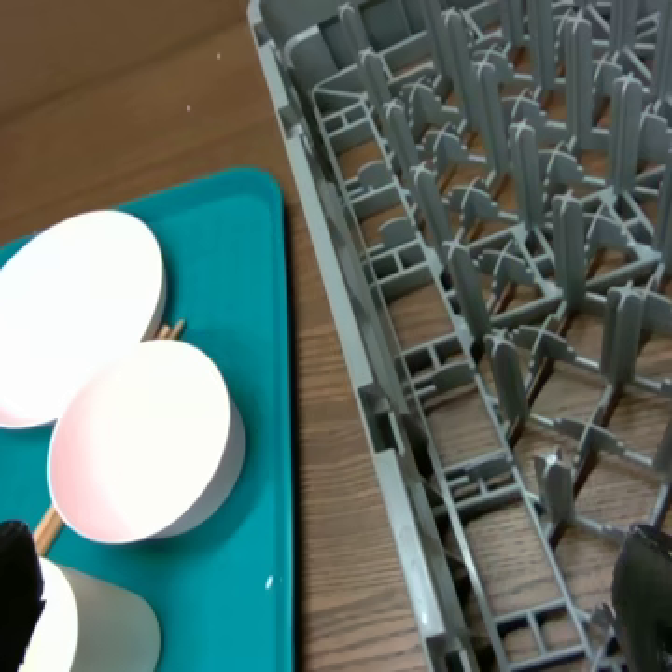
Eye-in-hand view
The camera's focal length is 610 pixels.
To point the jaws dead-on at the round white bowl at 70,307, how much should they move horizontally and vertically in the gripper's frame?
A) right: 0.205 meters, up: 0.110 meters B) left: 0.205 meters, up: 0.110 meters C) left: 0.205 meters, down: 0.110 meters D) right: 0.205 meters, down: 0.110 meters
C)
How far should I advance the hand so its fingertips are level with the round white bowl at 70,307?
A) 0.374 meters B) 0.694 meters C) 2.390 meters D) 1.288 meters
A)
